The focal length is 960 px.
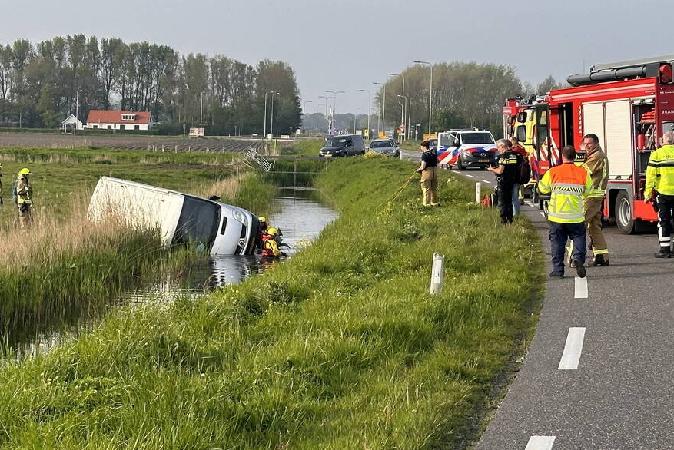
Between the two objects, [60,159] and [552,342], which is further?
[60,159]

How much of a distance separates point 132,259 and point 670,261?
9936 mm

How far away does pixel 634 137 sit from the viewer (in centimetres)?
1652

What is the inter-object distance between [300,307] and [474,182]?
21641 mm

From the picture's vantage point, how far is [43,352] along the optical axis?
9.07 meters

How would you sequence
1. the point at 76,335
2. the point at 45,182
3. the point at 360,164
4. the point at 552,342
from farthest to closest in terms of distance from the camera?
the point at 360,164 → the point at 45,182 → the point at 76,335 → the point at 552,342

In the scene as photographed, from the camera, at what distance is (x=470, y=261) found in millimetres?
12997

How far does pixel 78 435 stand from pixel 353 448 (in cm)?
162

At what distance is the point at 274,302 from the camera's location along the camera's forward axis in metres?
10.8

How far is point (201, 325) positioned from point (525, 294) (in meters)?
3.77

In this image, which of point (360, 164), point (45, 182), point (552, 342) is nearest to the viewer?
point (552, 342)

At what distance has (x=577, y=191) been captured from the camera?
12.2m

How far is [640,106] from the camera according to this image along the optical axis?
54.0 ft

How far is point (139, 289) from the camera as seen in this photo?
1662 cm

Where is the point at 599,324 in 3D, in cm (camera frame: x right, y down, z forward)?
(249, 94, 912)

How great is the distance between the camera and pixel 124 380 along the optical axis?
682cm

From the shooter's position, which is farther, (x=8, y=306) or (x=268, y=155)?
(x=268, y=155)

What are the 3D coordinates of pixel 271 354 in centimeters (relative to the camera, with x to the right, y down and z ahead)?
(-52, 103, 761)

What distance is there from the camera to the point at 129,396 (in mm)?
6353

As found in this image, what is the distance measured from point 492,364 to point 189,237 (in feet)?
47.0

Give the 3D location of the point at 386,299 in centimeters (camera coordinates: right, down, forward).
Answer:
(52, 77, 1003)

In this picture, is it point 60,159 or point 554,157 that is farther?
point 60,159

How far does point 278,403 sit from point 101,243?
1232 cm
